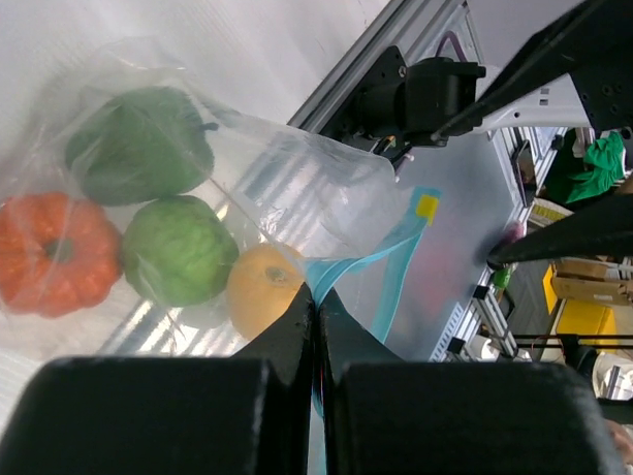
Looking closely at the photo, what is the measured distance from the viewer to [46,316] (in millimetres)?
302

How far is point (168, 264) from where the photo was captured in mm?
306

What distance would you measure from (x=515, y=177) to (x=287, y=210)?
62.7 centimetres

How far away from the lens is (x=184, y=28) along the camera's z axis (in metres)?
0.353

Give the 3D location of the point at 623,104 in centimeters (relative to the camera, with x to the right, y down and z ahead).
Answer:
(14.9, -6.4, 19.3)

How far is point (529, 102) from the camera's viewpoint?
0.398m

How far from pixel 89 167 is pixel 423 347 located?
57.7 cm

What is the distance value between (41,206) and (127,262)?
2.80 inches

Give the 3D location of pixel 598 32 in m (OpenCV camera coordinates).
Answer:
(0.115, -0.084, 0.162)

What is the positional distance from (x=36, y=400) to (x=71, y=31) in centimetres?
35.1

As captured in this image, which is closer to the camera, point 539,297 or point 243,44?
point 243,44

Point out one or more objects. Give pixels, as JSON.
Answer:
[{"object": "zipper", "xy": [398, 247]}]

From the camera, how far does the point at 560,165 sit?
1.252 metres

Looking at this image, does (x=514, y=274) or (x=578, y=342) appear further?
(x=514, y=274)

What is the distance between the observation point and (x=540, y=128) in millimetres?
919

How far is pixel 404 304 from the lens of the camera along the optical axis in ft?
2.076

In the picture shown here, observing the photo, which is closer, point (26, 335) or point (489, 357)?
point (26, 335)

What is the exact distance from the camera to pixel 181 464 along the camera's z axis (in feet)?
0.097
